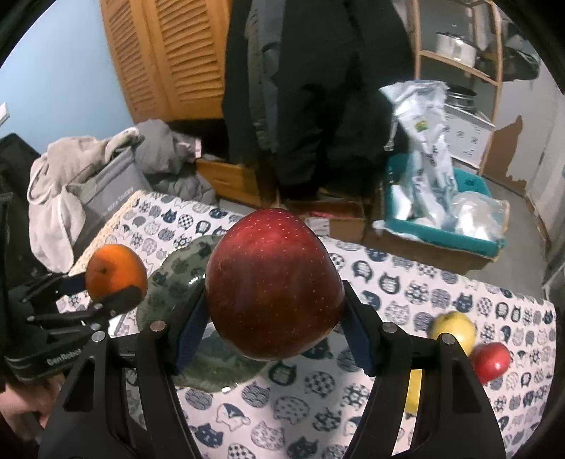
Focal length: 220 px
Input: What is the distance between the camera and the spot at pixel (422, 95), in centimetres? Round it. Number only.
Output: 33
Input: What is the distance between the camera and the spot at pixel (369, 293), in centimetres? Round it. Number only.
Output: 29
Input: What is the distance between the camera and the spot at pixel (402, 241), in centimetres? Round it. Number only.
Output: 43
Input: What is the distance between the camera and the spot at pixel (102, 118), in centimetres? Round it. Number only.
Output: 75
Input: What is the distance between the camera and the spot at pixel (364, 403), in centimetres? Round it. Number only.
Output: 19
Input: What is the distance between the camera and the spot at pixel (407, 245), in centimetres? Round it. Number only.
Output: 43
